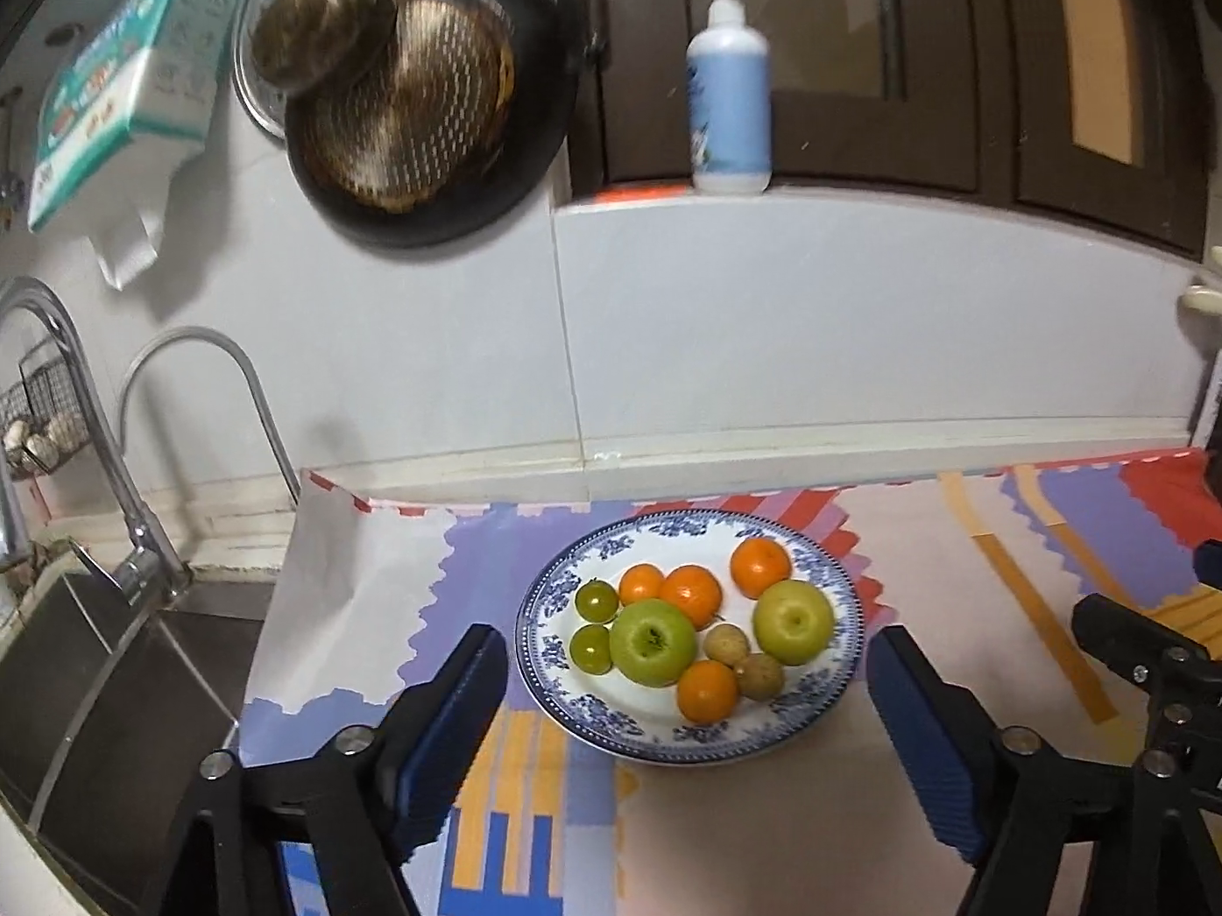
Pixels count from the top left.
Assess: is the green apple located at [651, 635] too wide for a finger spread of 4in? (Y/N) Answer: N
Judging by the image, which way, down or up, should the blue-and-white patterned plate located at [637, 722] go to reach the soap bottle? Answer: up
